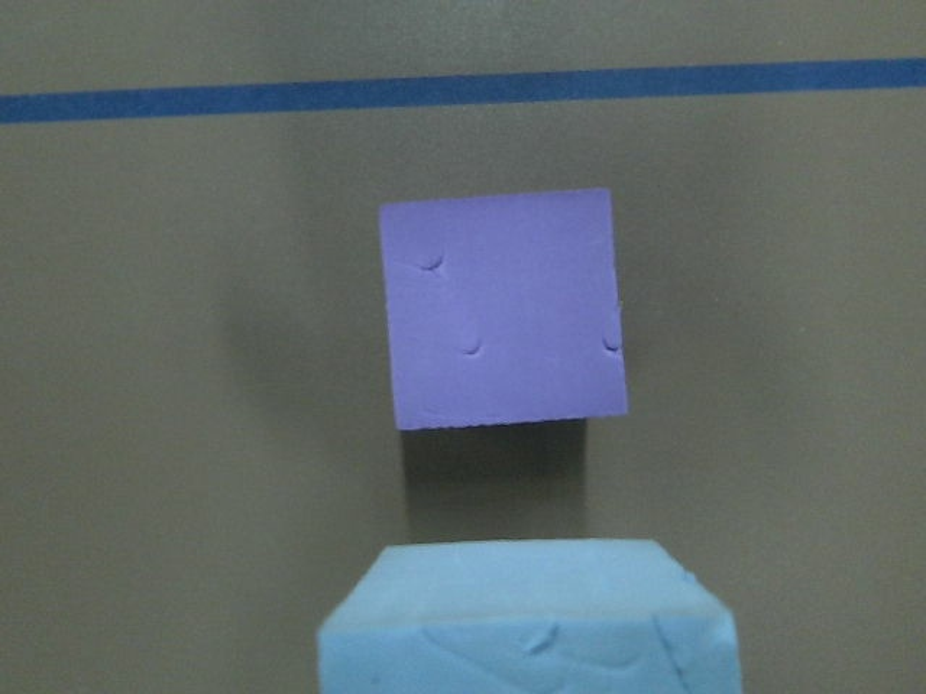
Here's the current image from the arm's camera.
In this photo, of the blue block at pixel (527, 620) and the purple block at pixel (502, 308), the one closer to the camera is the blue block.
For the purple block at pixel (502, 308), the width is 61 mm.
